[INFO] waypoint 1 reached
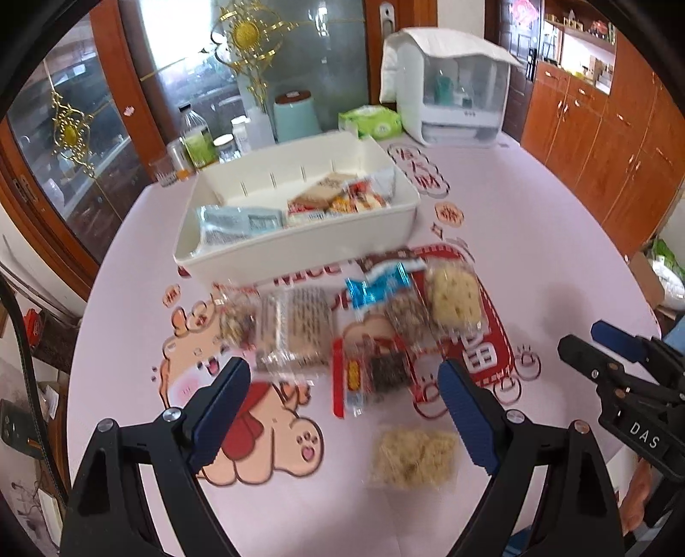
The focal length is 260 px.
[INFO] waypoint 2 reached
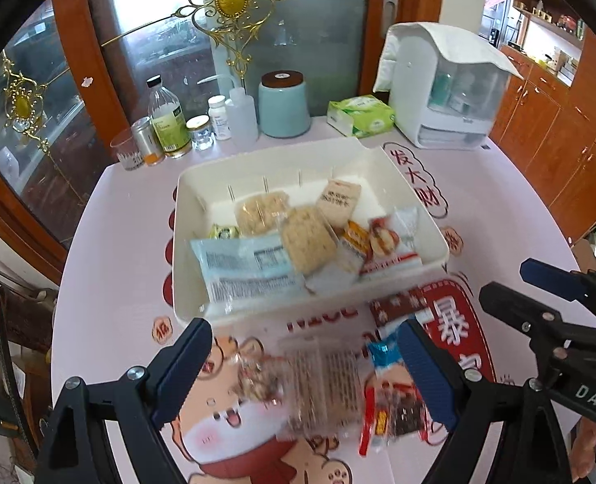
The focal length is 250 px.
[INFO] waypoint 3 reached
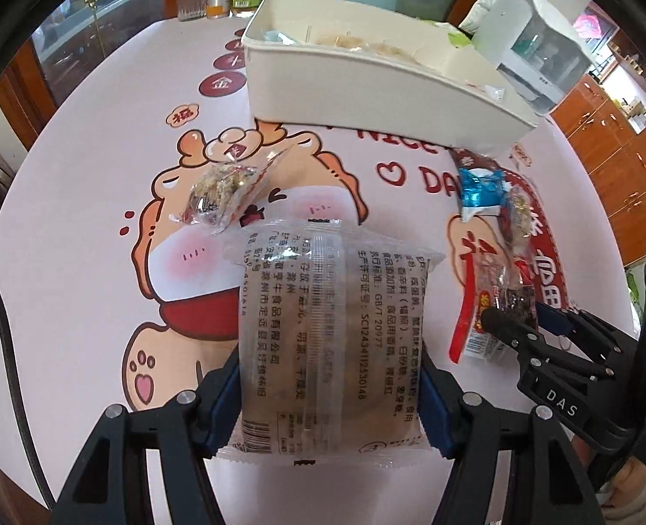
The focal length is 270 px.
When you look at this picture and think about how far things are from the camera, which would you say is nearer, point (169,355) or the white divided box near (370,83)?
point (169,355)
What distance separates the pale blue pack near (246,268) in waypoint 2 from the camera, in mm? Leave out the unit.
304
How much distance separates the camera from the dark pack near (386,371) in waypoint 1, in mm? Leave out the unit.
248
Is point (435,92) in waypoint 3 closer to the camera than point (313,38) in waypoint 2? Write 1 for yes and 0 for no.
1
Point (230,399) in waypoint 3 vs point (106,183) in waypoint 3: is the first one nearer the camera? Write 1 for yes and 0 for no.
1
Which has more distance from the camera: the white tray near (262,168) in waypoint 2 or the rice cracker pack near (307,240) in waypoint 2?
white tray
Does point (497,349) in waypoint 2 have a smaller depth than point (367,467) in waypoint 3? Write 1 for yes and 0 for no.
0
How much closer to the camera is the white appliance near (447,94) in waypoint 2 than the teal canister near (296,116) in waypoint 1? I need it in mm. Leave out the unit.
103
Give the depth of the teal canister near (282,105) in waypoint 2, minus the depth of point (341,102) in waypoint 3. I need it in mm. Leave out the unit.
255
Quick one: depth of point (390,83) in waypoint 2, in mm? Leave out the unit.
486
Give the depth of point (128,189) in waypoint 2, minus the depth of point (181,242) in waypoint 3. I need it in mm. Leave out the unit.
302
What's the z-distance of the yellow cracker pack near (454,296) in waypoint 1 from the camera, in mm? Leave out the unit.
281
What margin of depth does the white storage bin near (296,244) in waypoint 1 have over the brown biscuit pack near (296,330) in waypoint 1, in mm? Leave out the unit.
41
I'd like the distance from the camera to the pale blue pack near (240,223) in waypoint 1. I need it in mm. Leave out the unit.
358
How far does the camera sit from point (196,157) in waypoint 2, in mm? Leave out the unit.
509
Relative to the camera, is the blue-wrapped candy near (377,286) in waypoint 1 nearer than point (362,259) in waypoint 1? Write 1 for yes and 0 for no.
1
